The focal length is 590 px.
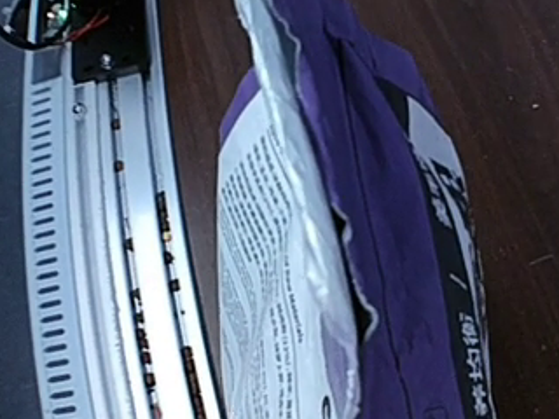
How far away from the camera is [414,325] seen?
0.111 metres

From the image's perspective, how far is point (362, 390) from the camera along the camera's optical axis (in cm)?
8.5

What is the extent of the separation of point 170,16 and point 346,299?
1.537 ft

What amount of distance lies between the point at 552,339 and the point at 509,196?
0.111 meters

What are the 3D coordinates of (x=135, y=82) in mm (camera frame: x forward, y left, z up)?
(481, 122, 104)

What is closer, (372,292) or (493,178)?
(372,292)

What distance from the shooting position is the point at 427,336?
0.371 feet

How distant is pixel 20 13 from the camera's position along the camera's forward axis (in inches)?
20.70

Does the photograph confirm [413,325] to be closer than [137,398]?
Yes

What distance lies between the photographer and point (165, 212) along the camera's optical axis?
0.439 m

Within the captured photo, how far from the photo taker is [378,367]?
0.305 ft

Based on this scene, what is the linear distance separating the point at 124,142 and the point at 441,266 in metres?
0.374

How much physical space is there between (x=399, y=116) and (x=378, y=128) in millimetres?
21

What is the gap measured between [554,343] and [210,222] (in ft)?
0.848

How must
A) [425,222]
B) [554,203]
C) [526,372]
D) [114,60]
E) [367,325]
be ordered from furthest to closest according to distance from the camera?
[114,60]
[554,203]
[526,372]
[425,222]
[367,325]

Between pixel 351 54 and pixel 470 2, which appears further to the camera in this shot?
pixel 470 2

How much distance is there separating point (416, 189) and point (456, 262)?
2.0 cm

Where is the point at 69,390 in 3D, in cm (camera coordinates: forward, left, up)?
(39.0, 15.1, -12.7)

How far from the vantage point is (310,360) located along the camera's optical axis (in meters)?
0.135

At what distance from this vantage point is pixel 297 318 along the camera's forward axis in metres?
0.145

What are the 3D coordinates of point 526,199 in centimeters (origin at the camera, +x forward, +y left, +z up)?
(41.1, -18.2, 0.6)

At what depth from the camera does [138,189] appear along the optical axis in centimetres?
44.5

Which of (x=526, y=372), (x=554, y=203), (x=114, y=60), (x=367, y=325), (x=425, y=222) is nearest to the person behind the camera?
(x=367, y=325)
